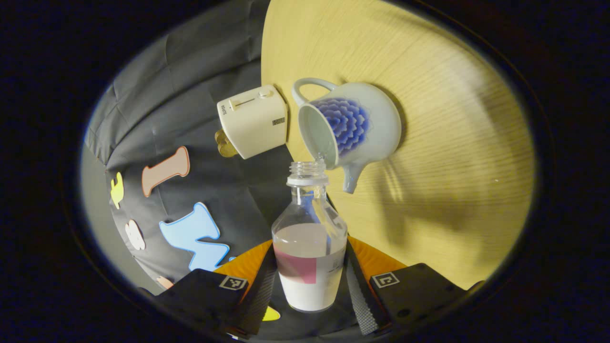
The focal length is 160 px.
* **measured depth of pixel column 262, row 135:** 37.8 cm
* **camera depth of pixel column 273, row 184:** 52.2 cm
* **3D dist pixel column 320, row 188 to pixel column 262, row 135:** 32.5 cm
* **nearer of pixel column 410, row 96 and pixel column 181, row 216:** pixel column 410, row 96
